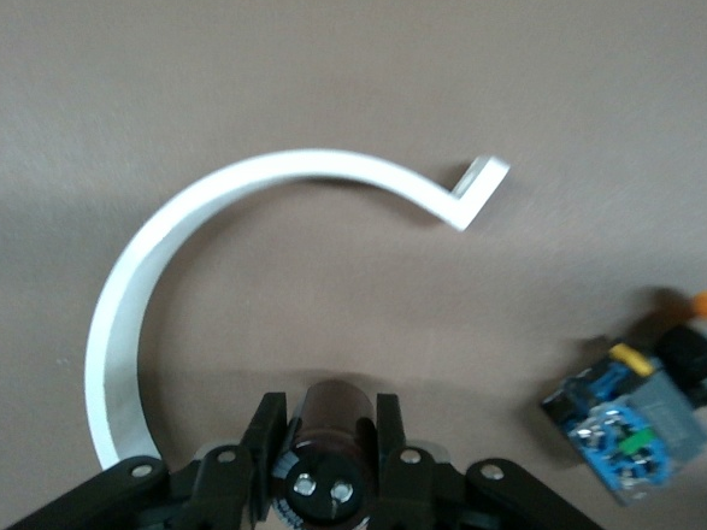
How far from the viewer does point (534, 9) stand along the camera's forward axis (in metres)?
0.171

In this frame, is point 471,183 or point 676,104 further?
point 676,104

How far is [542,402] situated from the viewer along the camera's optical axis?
0.179m

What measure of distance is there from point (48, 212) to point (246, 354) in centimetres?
9.2

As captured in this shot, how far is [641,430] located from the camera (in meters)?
0.151

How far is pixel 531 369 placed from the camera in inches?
7.11

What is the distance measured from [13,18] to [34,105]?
1.24 inches

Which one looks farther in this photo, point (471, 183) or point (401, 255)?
point (401, 255)

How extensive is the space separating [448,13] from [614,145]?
8.0 cm

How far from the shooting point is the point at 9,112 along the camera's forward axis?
0.174 meters

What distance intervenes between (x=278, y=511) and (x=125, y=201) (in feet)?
0.400

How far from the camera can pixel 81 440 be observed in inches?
7.18

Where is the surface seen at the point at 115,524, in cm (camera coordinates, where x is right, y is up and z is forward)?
(-5.0, -5.4, 9.8)

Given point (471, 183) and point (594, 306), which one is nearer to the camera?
point (471, 183)

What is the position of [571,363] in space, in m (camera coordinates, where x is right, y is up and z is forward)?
(0.085, -0.038, 0.180)

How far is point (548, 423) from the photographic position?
182 millimetres

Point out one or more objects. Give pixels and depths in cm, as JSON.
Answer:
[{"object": "capacitor", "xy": [327, 459], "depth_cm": 12.9}, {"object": "white clip", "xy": [151, 275], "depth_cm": 16.4}]

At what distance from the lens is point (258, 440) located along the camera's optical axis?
0.428 feet
